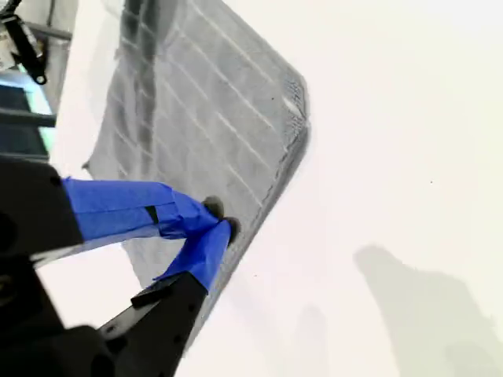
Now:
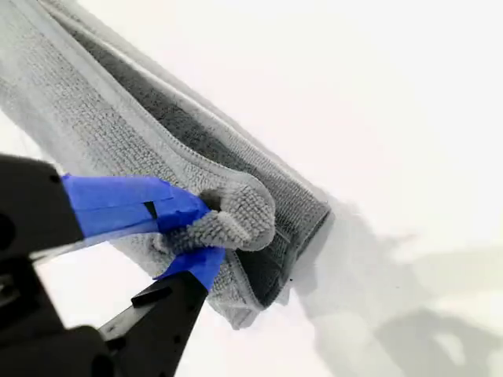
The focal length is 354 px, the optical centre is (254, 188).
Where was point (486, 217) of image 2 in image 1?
[392, 287]
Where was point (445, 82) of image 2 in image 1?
[376, 193]
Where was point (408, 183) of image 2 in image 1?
[350, 253]
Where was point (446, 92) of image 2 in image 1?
[376, 199]
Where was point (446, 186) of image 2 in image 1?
[371, 260]
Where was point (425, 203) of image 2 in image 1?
[359, 269]
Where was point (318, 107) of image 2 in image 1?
[307, 190]
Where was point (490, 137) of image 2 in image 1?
[397, 234]
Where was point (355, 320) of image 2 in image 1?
[310, 343]
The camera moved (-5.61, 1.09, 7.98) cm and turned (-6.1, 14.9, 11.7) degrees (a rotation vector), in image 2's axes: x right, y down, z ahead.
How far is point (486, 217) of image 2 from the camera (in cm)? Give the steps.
Match in image 1: (392, 287)
Lens distortion: small
Corrected for the turn = (392, 287) rotated by (6.1, -14.9, -11.7) degrees = (304, 224)
Shift in x = 304 − 486 = -182 px
Pixels from centre = 304 − 254 = 50 px
Depth = (focal length × move right − pixels from centre × move ahead) ÷ shift = (354 × (-5.61) − 50 × 7.98) ÷ (-182) = (-1985.94 − 399) ÷ (-182) = -2384.94 ÷ (-182) = 13.1 cm
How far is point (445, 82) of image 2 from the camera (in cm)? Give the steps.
Match in image 1: (376, 193)
Lens distortion: small
Corrected for the turn = (376, 193) rotated by (6.1, -14.9, -11.7) degrees = (275, 141)
Shift in x = 275 − 445 = -170 px
Pixels from centre = 275 − 254 = 21 px
Depth = (focal length × move right − pixels from centre × move ahead) ÷ shift = (354 × (-5.61) − 21 × 7.98) ÷ (-170) = (-1985.94 − 167.58) ÷ (-170) = -2153.52 ÷ (-170) = 12.7 cm
